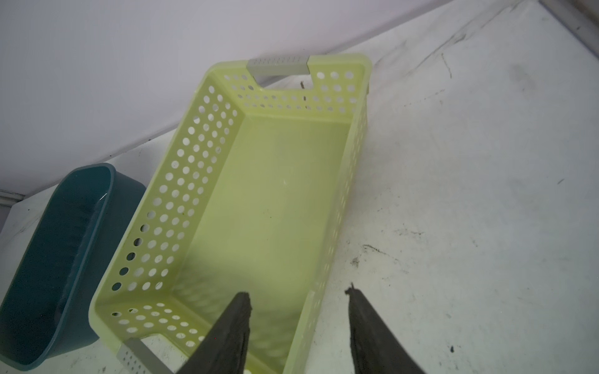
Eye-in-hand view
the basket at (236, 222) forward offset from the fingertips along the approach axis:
161 mm
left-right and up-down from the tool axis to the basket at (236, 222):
Left 75 mm, then down 81 mm
